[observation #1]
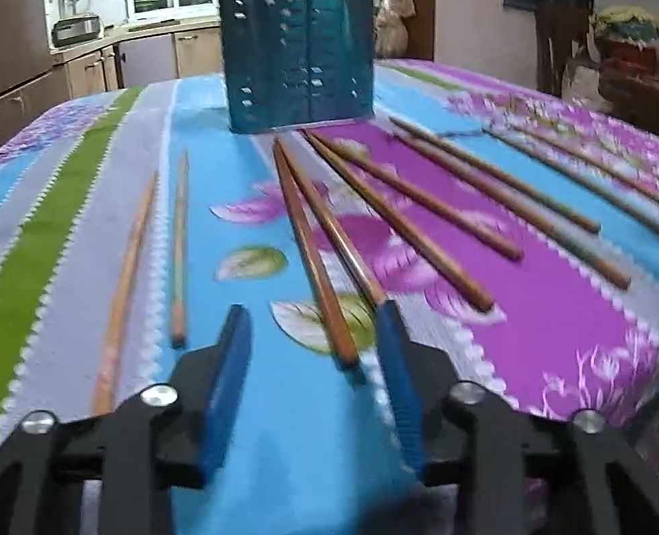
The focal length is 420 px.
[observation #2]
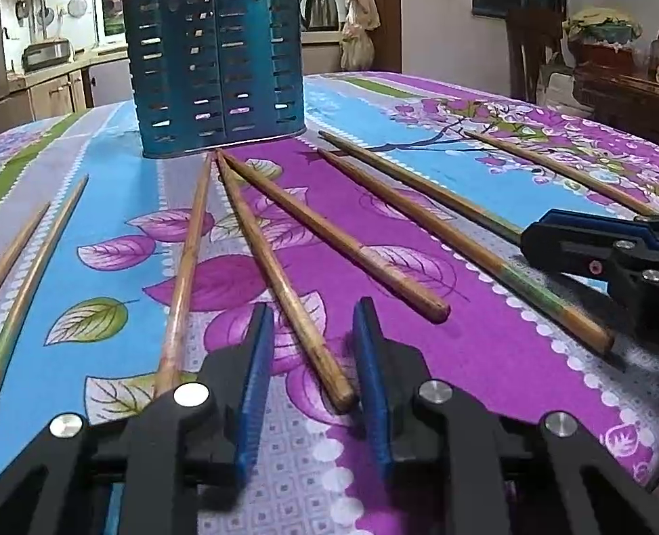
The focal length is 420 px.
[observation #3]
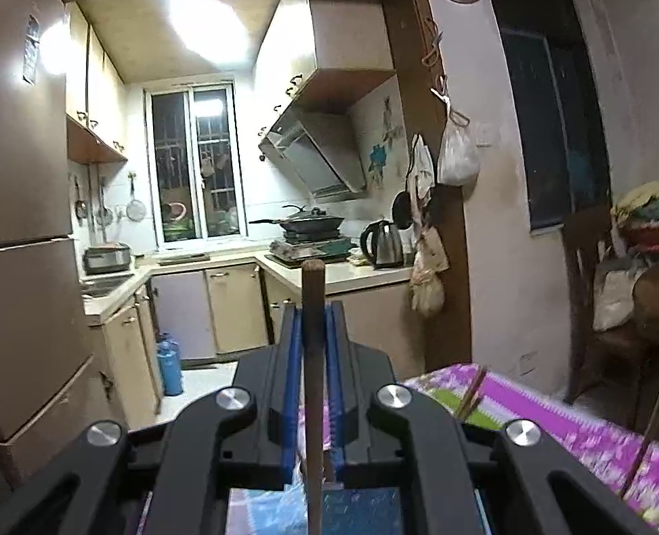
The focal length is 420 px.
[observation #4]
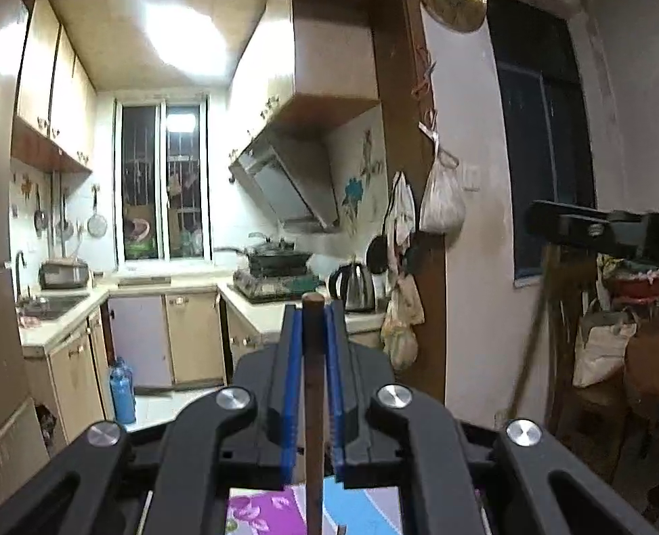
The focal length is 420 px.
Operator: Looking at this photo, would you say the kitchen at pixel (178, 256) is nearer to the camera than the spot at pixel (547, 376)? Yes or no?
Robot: no
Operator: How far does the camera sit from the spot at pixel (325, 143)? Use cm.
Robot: 218.7
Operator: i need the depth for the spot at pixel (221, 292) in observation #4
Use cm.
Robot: 250.5
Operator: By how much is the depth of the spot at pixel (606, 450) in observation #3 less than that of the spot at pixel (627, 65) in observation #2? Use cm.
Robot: 96.5
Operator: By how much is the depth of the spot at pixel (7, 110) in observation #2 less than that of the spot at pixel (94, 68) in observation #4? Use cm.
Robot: 149.0
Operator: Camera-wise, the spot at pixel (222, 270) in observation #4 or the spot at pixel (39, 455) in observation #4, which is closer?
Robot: spot at pixel (39, 455) in observation #4
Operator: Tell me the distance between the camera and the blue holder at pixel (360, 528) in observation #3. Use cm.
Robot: 35.0
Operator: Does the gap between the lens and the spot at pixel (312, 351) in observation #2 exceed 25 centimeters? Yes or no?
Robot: no
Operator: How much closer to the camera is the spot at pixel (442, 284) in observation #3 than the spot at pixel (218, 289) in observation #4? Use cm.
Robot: 107.1
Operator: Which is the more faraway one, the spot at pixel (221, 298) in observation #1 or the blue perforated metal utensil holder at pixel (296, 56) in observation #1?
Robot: blue perforated metal utensil holder at pixel (296, 56) in observation #1
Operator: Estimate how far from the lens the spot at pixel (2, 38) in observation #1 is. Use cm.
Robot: 59.0
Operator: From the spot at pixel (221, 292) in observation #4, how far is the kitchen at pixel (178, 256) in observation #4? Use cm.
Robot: 97.3
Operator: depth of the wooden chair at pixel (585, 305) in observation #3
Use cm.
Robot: 164.9
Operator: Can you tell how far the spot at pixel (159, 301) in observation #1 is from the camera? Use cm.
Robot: 16.9
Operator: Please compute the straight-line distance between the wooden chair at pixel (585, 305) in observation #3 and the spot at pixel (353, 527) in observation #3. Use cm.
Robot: 173.5
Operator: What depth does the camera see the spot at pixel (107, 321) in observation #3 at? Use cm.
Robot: 149.8
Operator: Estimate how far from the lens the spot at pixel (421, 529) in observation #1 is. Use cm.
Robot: 9.5
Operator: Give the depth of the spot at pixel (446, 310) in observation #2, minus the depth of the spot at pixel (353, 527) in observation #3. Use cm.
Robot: -21.2
